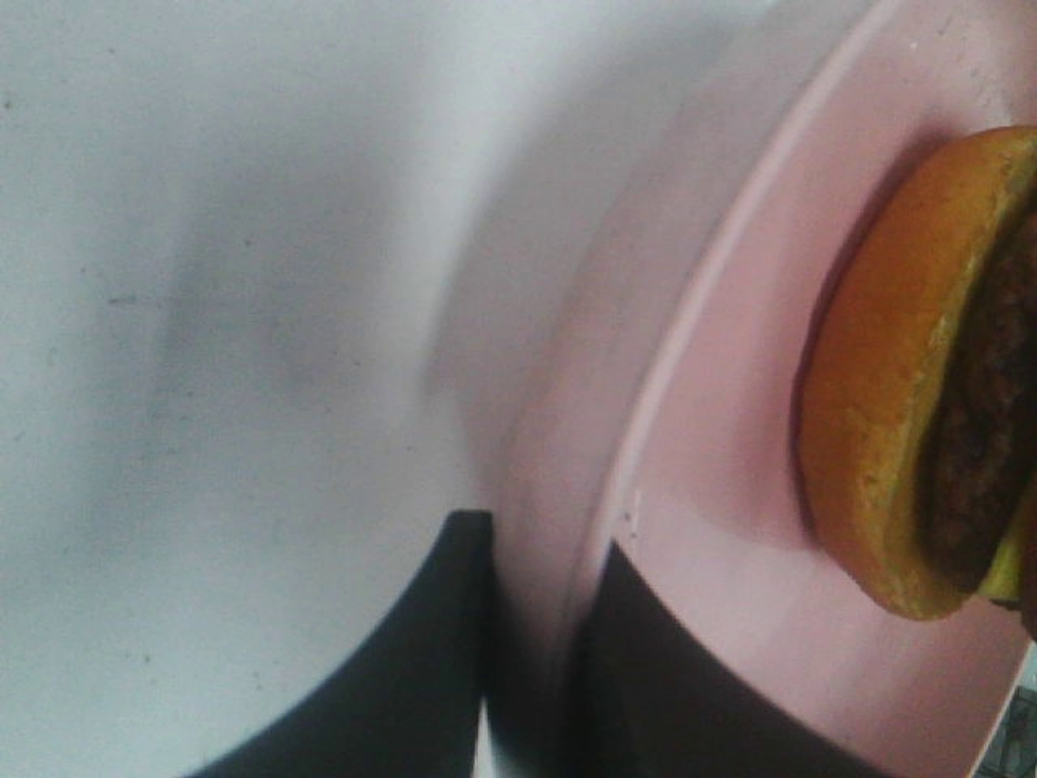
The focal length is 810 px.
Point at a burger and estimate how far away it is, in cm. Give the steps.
Position in the image: (885, 406)
Opposite edges: (915, 167), (915, 619)
Apparent span = 619 − 167 = 452 px
Physical span ≈ 7.9 cm
Depth = focal length × physical span / apparent span = 810 × 7.9 / 452 = 14.2 cm
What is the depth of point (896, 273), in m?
0.14
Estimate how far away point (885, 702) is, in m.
0.19
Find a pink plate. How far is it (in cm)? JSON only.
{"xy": [713, 488], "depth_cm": 14.3}
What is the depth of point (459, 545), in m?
0.10
